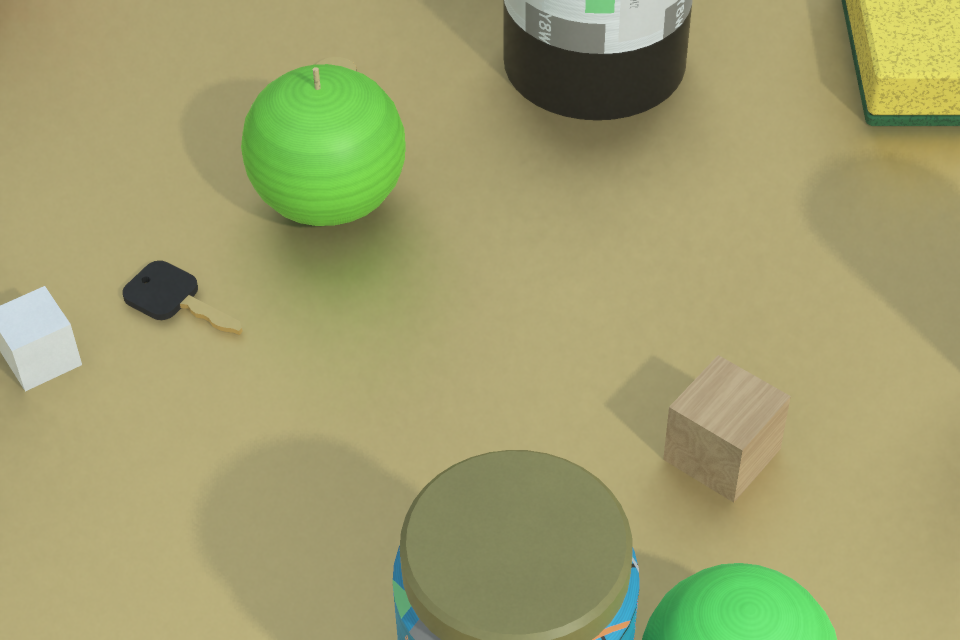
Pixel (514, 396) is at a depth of 70.1 centimeters.
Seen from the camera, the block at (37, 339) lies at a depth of 69.1 centimeters.
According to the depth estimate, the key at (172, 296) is 73.5 centimeters from the camera.
